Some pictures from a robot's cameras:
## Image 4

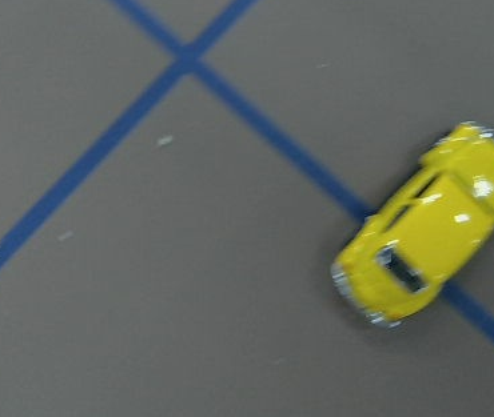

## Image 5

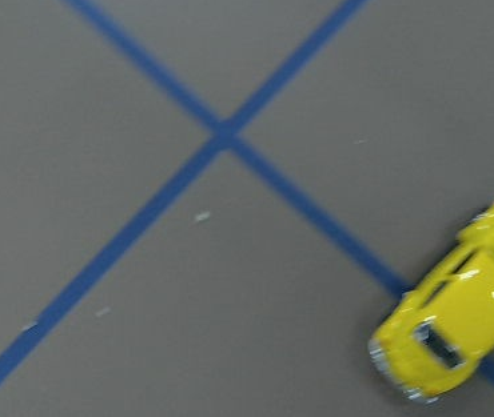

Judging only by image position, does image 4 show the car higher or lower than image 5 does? Higher.
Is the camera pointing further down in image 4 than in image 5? Yes.
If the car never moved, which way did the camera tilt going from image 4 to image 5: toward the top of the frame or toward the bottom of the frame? Toward the top of the frame.
